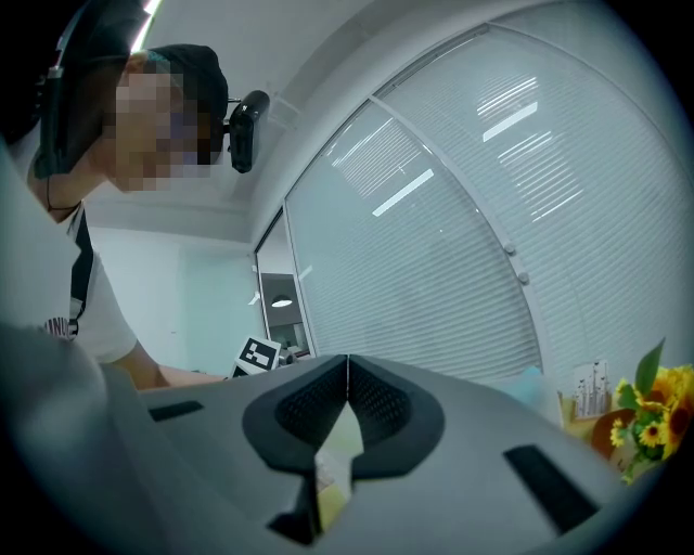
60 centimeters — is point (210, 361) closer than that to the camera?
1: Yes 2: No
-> 2: No
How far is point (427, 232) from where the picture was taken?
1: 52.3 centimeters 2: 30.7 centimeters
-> 1: 52.3 centimeters
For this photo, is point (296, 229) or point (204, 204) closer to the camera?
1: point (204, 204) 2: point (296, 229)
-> 2: point (296, 229)
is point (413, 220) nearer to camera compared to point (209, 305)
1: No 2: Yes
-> 2: Yes
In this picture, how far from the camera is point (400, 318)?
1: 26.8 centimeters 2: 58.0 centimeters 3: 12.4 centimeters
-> 2: 58.0 centimeters
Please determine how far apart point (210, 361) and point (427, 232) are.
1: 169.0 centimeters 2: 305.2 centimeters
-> 1: 169.0 centimeters
